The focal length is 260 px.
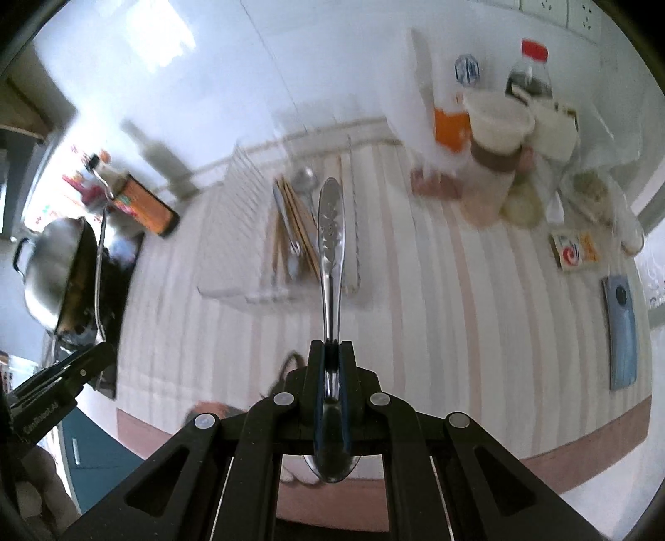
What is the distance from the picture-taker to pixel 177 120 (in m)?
0.311

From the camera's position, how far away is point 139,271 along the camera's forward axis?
450 mm

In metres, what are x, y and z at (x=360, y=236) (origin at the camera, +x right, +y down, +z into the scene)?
(0.039, -0.062, 0.330)

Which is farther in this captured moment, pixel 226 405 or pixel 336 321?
pixel 226 405

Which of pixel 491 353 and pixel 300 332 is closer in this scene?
pixel 491 353

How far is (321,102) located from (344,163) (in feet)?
0.358

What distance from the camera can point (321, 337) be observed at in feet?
0.980

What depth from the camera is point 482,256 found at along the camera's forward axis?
276mm

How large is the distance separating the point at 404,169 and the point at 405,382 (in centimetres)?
29.6

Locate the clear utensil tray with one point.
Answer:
(233, 291)

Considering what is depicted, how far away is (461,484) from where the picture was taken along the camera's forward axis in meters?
0.041

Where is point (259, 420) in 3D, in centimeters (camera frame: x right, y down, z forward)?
(-2.0, 3.9, 6.4)

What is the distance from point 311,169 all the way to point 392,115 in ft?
0.588

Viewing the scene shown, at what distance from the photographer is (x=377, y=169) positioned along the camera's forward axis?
362mm

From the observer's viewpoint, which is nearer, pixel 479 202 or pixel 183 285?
pixel 479 202

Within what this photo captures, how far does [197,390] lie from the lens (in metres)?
0.316

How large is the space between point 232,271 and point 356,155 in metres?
0.273

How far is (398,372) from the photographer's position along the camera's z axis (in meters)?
0.261
